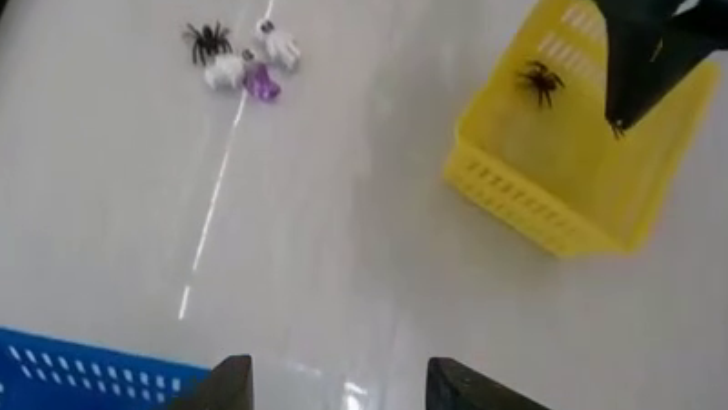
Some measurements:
Prompt: If this photo were printed and then turned round through a full circle, which side would the tiny black spider at (541,79) be on, left or right?
(a) left
(b) right
Response: b

Prompt: Suppose the image were accidentally flipped left-to-right. On which side of centre would the tiny black spider at (541,79) then be, left or right?
(a) right
(b) left
Response: b

